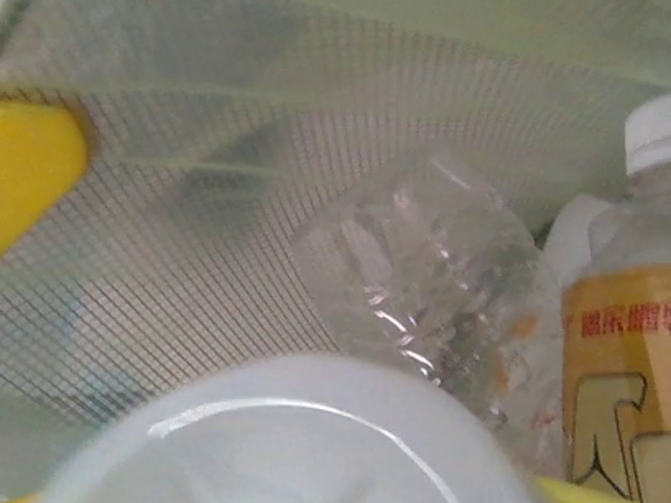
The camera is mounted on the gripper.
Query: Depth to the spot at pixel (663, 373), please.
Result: 5.2 inches
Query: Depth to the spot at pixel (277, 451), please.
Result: 2.7 inches
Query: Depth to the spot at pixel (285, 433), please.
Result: 2.7 inches
